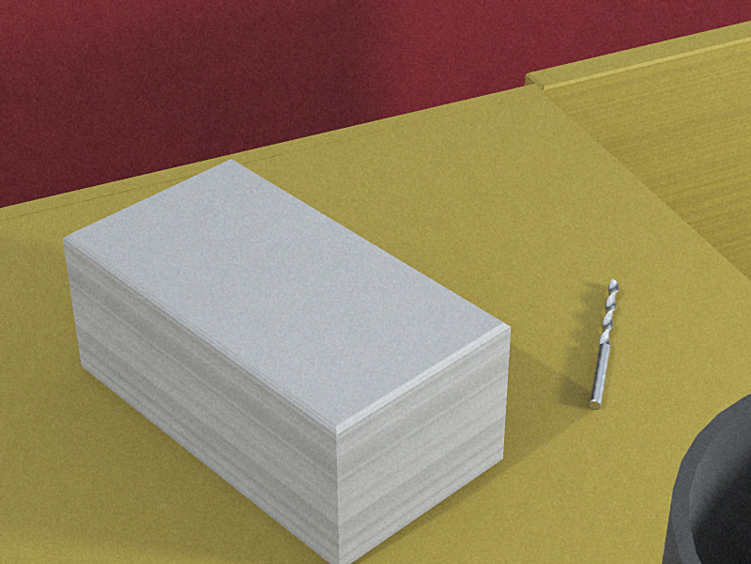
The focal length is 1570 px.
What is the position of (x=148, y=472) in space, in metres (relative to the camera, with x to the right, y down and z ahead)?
(-0.062, 0.052, 0.428)

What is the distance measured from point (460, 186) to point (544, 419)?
0.407 feet

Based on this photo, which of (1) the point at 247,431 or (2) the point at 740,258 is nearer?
(1) the point at 247,431

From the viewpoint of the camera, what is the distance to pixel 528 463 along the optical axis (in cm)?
43.0

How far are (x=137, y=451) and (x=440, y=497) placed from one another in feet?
0.282

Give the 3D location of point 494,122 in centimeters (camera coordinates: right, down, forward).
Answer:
(4.4, -5.9, 57.9)

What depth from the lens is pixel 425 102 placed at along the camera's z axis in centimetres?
119.0

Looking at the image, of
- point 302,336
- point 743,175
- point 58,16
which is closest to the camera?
point 302,336

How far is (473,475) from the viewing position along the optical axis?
0.422 metres

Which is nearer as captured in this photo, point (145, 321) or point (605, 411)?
point (145, 321)

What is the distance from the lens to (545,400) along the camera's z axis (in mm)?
451

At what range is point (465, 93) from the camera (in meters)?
1.203

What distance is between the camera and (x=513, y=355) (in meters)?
0.468

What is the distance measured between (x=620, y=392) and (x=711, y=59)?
223 millimetres

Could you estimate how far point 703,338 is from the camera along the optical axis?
47.4cm

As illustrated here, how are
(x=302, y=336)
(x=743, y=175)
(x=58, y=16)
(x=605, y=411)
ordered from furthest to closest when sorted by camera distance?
(x=58, y=16) → (x=743, y=175) → (x=605, y=411) → (x=302, y=336)

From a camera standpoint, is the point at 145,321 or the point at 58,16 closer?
the point at 145,321

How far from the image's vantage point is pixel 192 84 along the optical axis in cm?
108.3

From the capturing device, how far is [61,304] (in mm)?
490

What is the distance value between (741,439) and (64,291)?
258 mm

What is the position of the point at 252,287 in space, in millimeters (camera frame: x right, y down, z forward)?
(-33, 1, 415)

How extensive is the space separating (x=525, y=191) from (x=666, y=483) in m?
0.148

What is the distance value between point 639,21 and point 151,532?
0.923 meters
